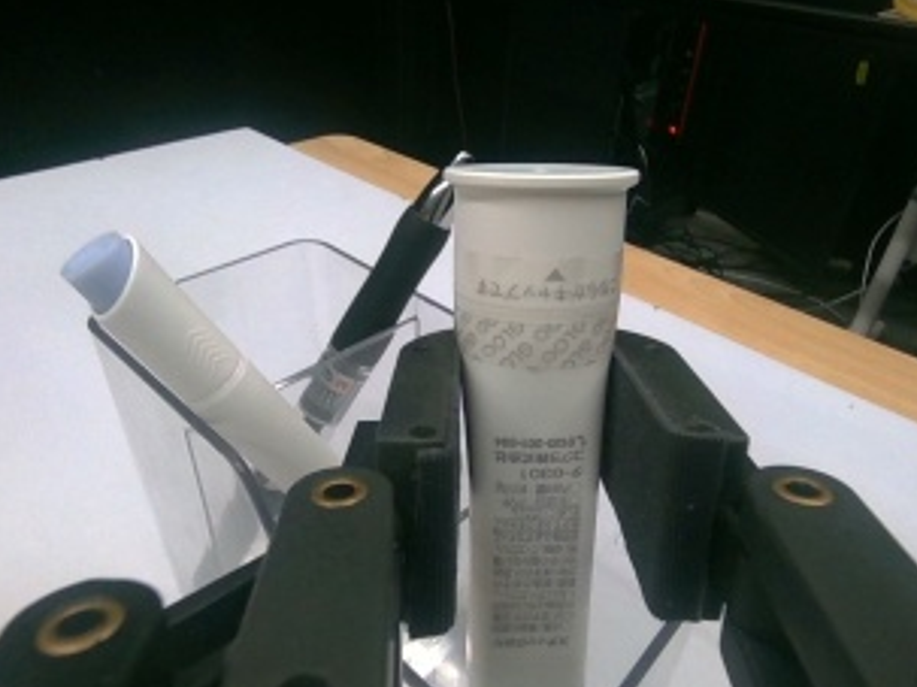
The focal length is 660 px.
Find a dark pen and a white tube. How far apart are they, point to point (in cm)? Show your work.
Dark pen: pixel (422, 234), depth ≈ 14.3 cm
White tube: pixel (149, 313), depth ≈ 10.0 cm
Difference in the image plane ≈ 4.3 cm
Depth difference = 14.3 - 10.0 = 4.3 cm
Total distance = √(difference in the image plane² + depth difference²) = √(4.3² + 4.3²) = 6.1 cm
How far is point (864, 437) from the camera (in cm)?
28.1
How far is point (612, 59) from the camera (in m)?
1.699
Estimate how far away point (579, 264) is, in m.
0.078
